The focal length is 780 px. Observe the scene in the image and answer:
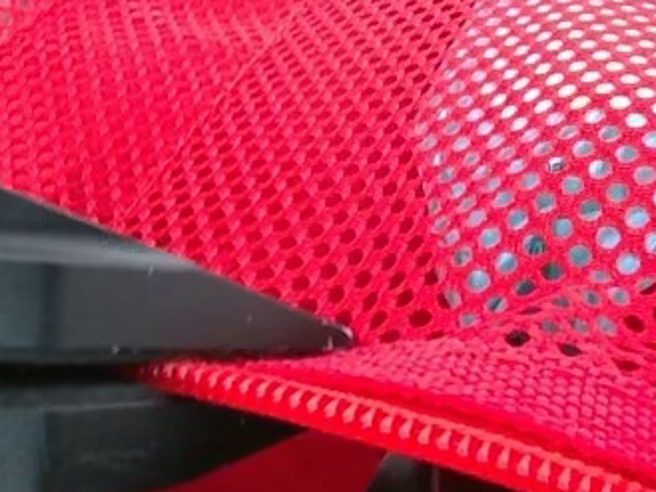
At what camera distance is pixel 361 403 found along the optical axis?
2.55 inches

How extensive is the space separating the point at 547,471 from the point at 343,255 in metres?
0.06

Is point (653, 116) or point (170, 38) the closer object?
point (653, 116)

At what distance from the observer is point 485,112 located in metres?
0.12

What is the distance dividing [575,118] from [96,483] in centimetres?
7.9

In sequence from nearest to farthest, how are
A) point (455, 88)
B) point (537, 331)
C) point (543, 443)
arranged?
point (543, 443)
point (537, 331)
point (455, 88)

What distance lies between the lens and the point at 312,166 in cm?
12.6

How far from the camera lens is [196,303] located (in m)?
0.07

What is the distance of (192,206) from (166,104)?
0.085 ft

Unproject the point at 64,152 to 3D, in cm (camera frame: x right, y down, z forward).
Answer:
(-4.5, -1.6, 14.3)

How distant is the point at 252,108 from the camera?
0.14 m

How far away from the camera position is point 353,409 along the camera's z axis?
0.07 metres

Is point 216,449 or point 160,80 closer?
point 216,449

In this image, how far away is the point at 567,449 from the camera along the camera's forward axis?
0.06 m

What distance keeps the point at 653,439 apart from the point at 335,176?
7.2 cm

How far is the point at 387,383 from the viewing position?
65mm

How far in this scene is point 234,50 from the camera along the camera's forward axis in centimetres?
15.5

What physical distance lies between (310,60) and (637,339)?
0.09 metres

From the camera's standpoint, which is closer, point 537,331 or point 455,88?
point 537,331

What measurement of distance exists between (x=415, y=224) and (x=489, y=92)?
0.087 feet

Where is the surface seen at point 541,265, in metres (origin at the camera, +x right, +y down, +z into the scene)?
(0.028, 0.002, 0.098)

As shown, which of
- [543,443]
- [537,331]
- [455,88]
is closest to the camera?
[543,443]

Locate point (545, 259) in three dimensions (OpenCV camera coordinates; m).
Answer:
(0.028, 0.002, 0.098)
